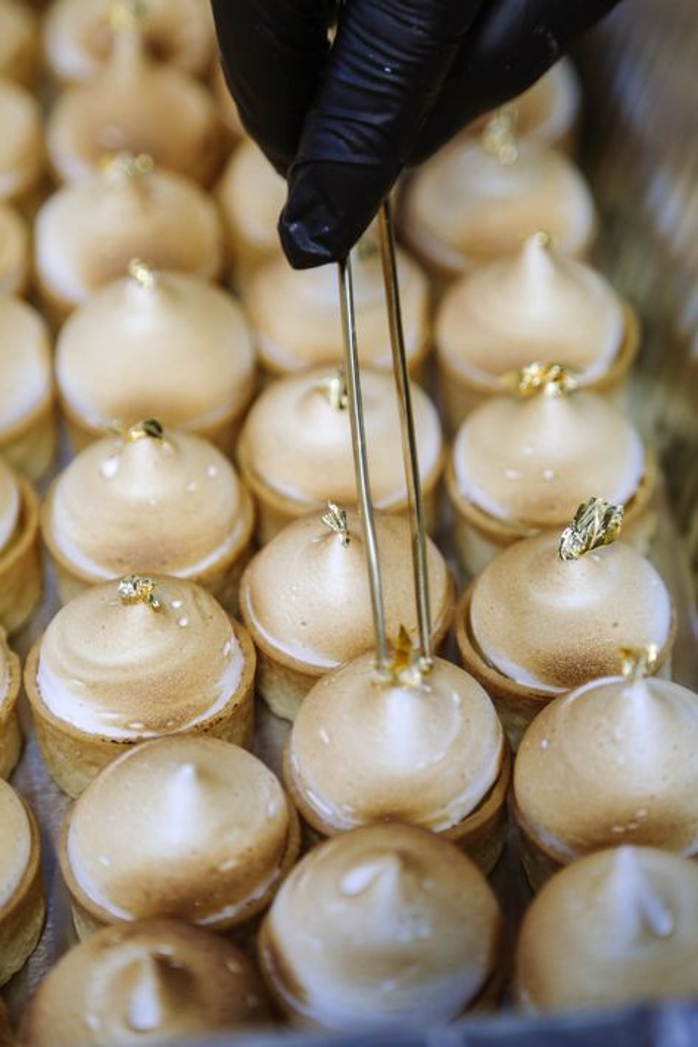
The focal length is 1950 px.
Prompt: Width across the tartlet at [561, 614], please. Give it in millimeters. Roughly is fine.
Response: 41 mm.

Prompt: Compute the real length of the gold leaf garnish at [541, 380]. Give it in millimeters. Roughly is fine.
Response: 17 mm.

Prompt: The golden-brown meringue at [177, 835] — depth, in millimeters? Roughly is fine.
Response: 353 mm.

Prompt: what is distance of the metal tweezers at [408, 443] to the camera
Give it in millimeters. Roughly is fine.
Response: 389 mm.

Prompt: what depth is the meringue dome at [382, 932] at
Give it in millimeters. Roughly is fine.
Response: 329 mm.

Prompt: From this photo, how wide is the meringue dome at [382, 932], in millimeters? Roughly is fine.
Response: 41 mm.

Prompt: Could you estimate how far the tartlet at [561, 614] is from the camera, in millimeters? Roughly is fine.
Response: 390 mm.

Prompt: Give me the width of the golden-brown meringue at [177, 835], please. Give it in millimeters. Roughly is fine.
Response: 43 mm.

